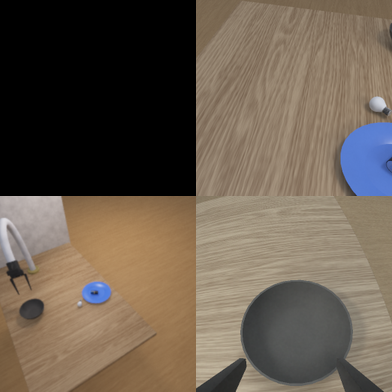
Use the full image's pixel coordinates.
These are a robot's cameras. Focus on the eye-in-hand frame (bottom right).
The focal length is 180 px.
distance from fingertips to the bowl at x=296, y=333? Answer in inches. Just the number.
6
